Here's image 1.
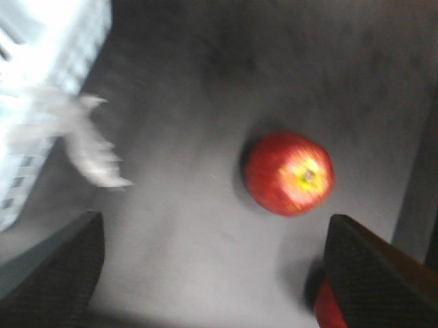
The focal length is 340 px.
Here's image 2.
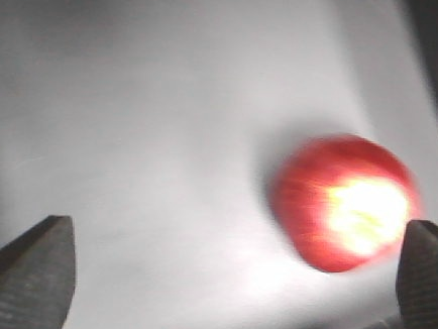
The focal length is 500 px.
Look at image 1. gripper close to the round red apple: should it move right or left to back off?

left

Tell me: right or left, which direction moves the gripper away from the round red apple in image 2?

left

